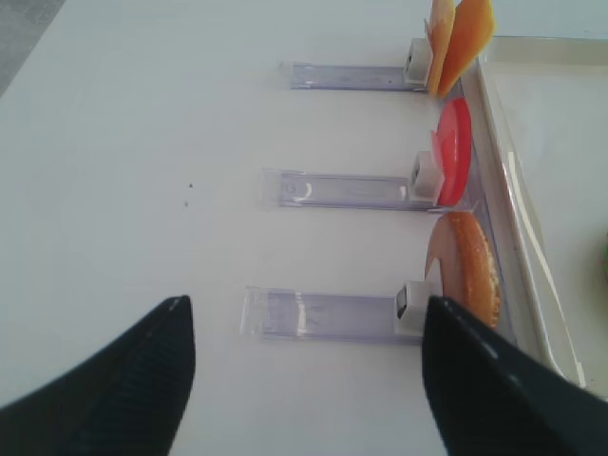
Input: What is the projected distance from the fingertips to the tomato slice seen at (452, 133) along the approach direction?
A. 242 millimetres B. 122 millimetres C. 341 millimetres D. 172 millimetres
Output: A. 242 millimetres
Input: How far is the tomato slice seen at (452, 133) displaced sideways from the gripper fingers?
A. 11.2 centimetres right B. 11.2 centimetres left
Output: A. 11.2 centimetres right
